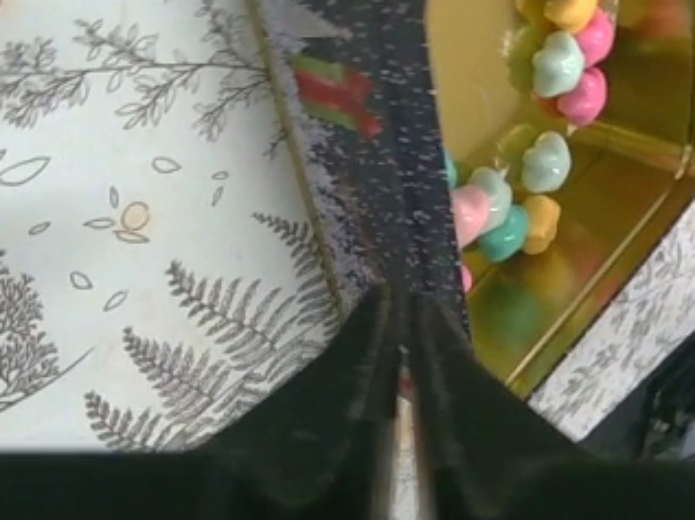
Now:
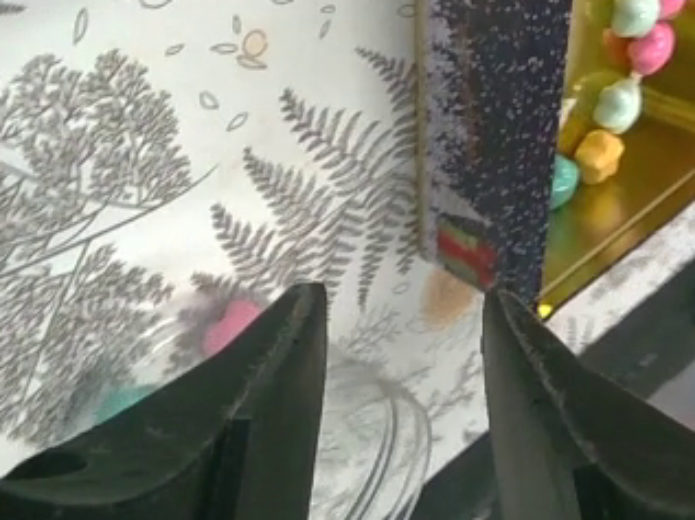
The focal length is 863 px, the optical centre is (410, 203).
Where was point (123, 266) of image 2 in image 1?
out of view
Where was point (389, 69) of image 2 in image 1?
[291, 232]
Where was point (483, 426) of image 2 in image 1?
out of view
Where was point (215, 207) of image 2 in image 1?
[90, 395]
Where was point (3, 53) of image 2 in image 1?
out of view
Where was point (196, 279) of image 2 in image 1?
hidden
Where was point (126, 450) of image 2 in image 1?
on the gripper
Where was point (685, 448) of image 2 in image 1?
on the gripper
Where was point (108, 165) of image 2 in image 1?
out of view
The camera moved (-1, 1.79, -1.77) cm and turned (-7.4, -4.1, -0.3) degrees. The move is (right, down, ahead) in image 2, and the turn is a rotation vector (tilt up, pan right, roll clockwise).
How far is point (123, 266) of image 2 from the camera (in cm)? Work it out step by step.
Match in image 1: out of view, so can't triangulate
Depth by eye: about 22.3 cm
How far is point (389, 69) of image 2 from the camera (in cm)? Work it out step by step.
Match in image 1: (291, 232)
Lens distortion: small
Corrected for the turn = (291, 232) rotated by (7.4, 4.1, 0.3) degrees = (353, 120)
Parallax in y = 120 - 69 = 51 px
Pixels from centre = 120 - 203 = -83 px
Depth = (focal length * move down - pixels from centre * move ahead) / parallax = (863 * 1.79 - (-83) * (-1.77)) / 51 = (1544.77 - 146.91) / 51 = 1397.86 / 51 = 27.4 cm
